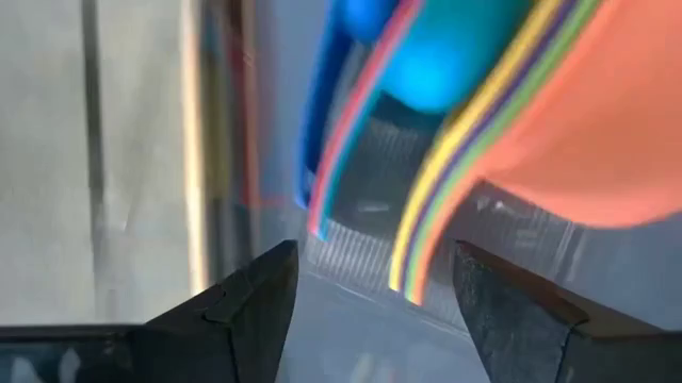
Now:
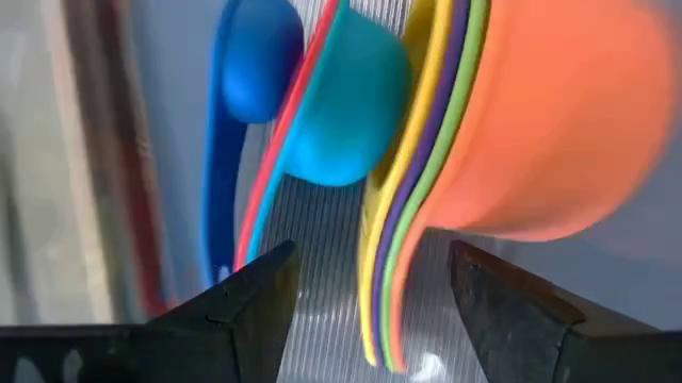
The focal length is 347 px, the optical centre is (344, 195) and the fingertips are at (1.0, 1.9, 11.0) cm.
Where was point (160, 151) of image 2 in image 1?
[263, 61]
